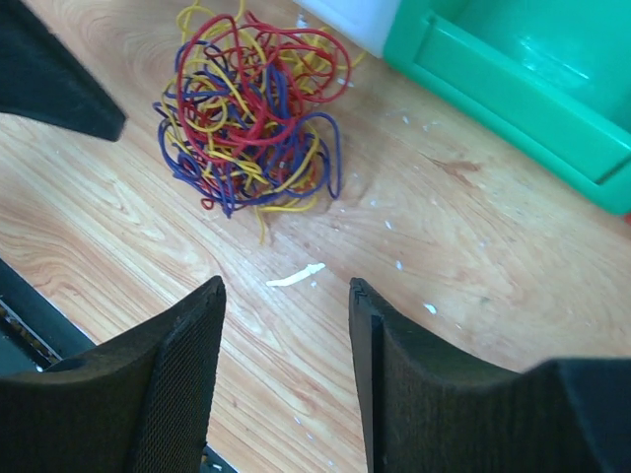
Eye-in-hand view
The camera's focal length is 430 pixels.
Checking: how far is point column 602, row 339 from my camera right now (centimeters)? 19.5 centimetres
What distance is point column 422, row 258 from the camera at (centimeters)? 21.5 centimetres
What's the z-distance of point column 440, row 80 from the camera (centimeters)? 18.1 centimetres
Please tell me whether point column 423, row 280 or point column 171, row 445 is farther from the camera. point column 423, row 280
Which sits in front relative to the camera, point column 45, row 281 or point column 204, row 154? point column 204, row 154
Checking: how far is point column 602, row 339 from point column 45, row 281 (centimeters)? 31.6 centimetres
